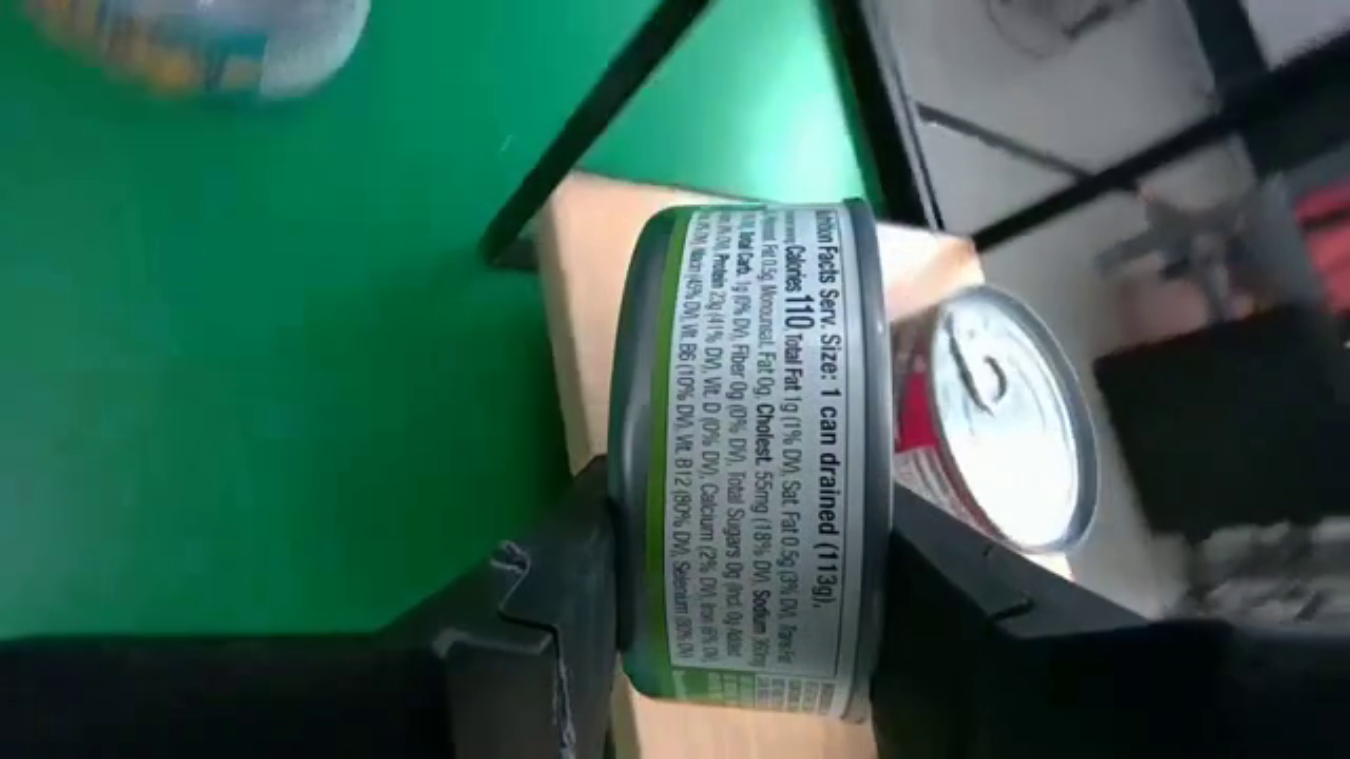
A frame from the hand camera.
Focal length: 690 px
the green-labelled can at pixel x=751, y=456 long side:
0.070 m
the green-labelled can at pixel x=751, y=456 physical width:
0.034 m
